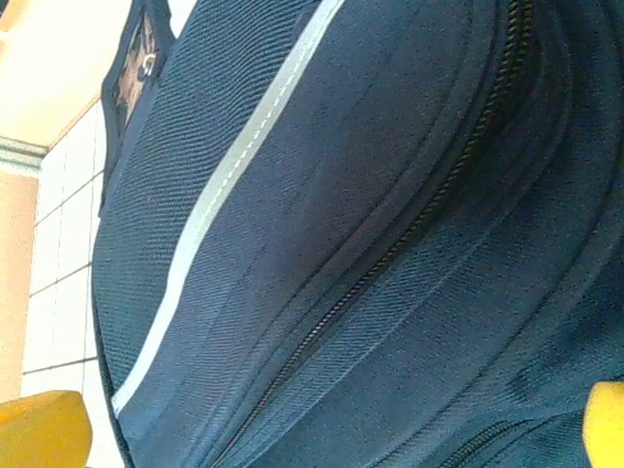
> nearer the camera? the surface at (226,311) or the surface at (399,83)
The surface at (399,83)
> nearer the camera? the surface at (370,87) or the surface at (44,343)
The surface at (370,87)
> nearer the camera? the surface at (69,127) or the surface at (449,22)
The surface at (449,22)
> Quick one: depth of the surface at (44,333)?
Roughly 619 mm
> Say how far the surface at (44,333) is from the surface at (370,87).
Roughly 625 mm
